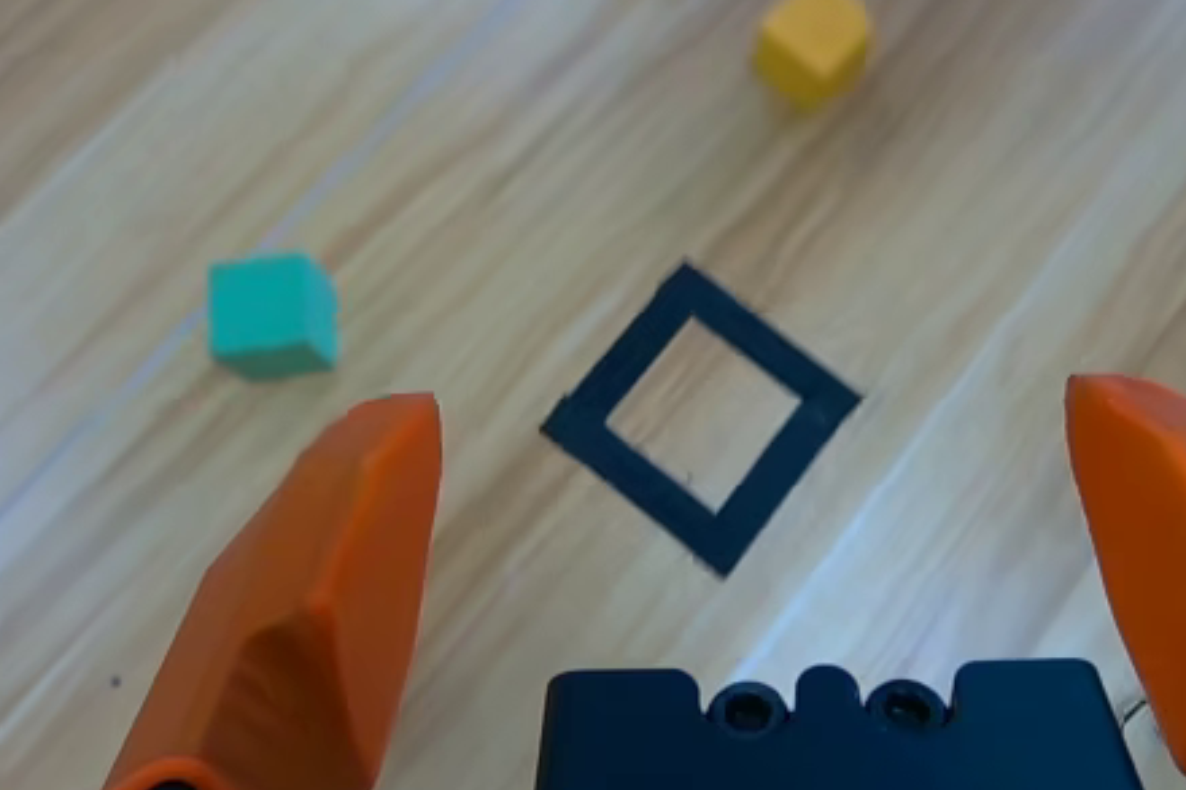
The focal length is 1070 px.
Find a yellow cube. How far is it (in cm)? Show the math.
Location: (815, 39)
Opposite edges: (773, 86), (859, 0)
Apparent size = sqrt((859 - 773)^2 + (86 - 0)^2) = 122 px
True size ≈ 5.5 cm
Depth = focal length * true size / apparent size = 1070 * 5.5 / 122 = 48.2 cm
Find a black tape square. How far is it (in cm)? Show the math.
Location: (721, 532)
Opposite edges: (613, 347), (791, 486)
Apparent size = sqrt((791 - 613)^2 + (486 - 347)^2) = 226 px
True size ≈ 10.0 cm
Depth = focal length * true size / apparent size = 1070 * 10.0 / 226 = 47.3 cm
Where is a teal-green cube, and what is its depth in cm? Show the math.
Location: (270, 303)
Opposite edges: (208, 316), (335, 316)
Apparent size = 335 - 208 = 127 px
True size ≈ 5.0 cm
Depth = focal length * true size / apparent size = 1070 * 5.0 / 127 = 42.1 cm
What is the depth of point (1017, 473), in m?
0.461
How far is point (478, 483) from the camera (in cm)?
45.6
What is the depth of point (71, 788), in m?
0.417
